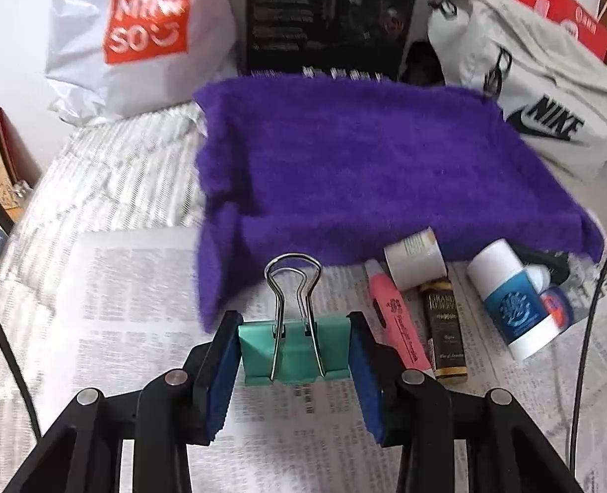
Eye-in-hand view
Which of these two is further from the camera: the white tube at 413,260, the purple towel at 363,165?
The purple towel

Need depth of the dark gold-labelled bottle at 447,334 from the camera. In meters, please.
Approx. 0.158 meters

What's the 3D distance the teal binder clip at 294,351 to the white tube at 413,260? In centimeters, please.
Approx. 9.3 centimeters

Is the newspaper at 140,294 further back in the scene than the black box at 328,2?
No

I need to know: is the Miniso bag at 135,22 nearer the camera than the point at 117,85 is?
Yes

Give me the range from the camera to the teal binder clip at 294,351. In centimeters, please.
Approx. 10.6 centimeters

